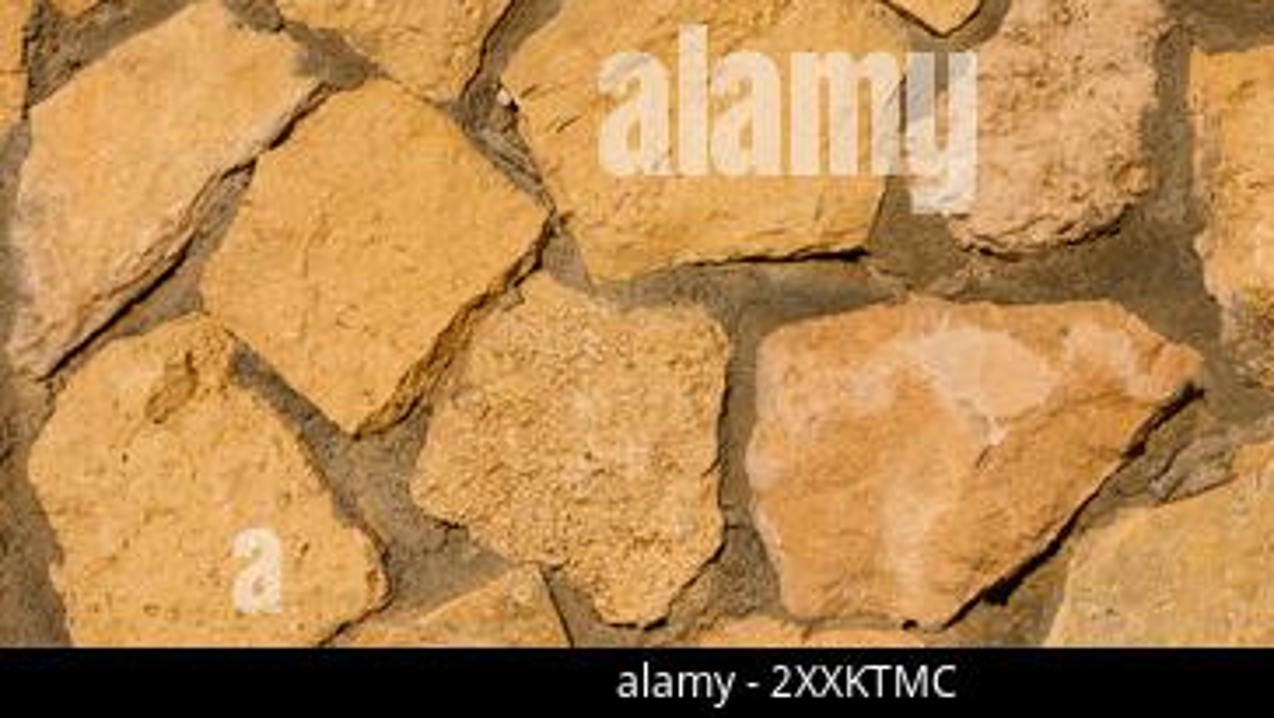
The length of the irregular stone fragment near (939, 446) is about 0.30 m.
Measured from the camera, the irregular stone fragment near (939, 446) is 2.08 m away.
